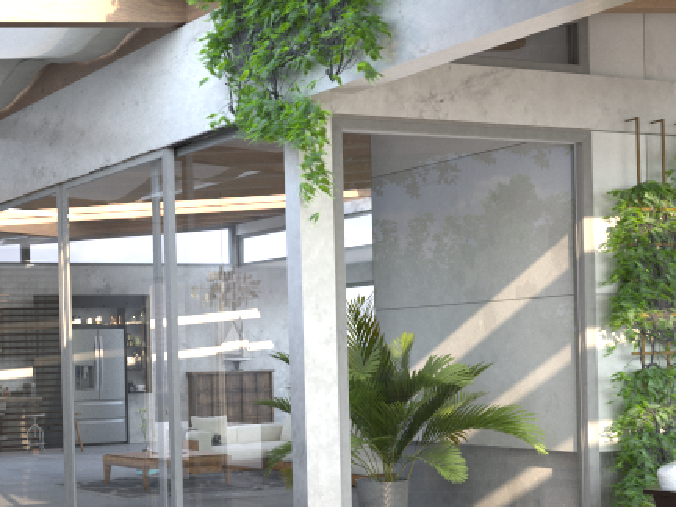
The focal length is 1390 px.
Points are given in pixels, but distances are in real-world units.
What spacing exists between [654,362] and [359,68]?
313 cm

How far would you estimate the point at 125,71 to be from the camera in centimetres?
930

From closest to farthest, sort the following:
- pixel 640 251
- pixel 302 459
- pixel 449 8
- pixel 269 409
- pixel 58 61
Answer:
pixel 449 8 → pixel 302 459 → pixel 269 409 → pixel 640 251 → pixel 58 61

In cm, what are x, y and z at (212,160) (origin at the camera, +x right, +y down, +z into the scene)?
(-76, -56, 845)

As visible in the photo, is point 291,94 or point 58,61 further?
point 58,61

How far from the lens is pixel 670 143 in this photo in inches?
351

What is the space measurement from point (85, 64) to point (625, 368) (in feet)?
14.1

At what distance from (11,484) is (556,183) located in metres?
5.39

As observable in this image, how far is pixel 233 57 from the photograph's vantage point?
26.3ft

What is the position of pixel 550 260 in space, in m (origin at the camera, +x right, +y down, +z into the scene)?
(1.22, 0.05, 8.36)

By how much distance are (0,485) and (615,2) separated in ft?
24.9

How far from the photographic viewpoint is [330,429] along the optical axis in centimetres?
740

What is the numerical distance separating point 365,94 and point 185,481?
275cm

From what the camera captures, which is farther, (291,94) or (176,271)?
(176,271)

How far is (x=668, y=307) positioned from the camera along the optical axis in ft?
28.2

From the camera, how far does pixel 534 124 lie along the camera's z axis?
27.2 feet

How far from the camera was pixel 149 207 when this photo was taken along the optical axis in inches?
355

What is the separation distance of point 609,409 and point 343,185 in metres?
2.22

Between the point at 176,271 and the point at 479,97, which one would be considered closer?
the point at 479,97

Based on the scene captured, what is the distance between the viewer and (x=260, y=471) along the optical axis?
7.91 meters

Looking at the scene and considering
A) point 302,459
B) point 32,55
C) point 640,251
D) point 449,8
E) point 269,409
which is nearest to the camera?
point 449,8

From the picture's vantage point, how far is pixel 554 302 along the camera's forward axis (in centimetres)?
835

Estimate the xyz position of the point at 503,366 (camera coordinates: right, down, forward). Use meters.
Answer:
(0.94, 0.66, 8.12)
